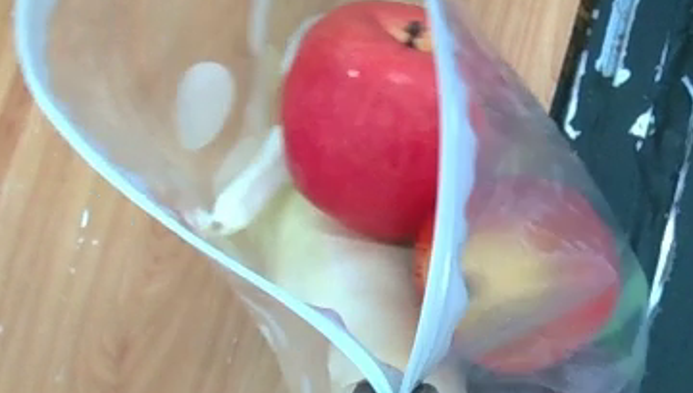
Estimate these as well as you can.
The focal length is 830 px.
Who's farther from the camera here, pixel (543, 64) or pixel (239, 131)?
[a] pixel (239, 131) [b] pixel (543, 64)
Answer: [b]
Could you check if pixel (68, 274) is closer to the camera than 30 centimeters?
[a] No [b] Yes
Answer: [a]
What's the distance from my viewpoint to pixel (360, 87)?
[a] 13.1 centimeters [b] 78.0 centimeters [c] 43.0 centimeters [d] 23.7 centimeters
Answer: [d]
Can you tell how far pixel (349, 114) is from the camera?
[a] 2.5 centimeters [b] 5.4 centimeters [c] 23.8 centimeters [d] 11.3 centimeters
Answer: [c]
